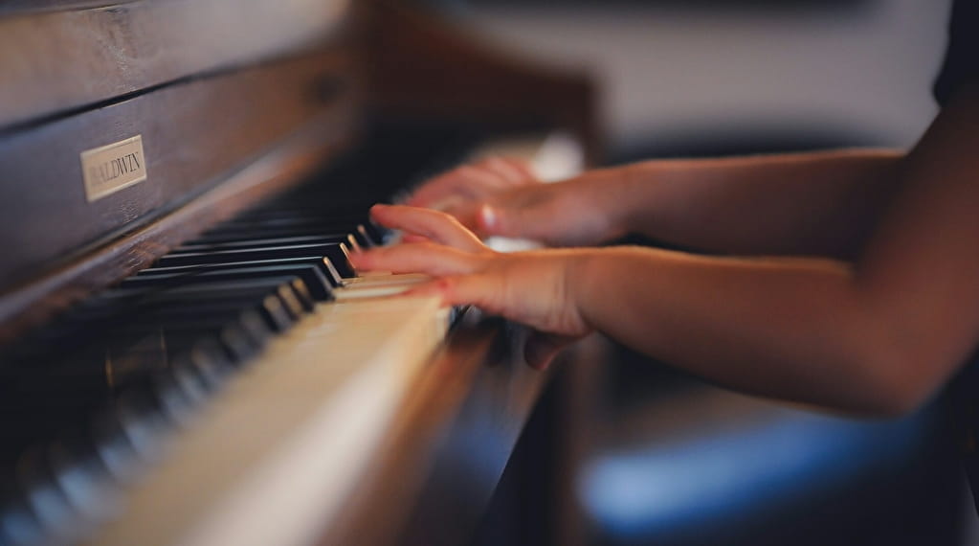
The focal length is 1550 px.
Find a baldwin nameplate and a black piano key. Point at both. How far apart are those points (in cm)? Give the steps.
Baldwin nameplate: pixel (113, 167), depth ≈ 72.5 cm
Black piano key: pixel (242, 274), depth ≈ 69.8 cm
Difference across the image ≈ 8.2 cm
Depth difference = 72.5 − 69.8 = 2.7 cm
Total distance = √(difference across the image² + depth difference²) = √(8.2² + 2.7²) = 8.6 cm
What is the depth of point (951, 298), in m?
0.684
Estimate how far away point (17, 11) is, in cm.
66.6
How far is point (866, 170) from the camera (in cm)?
87.9
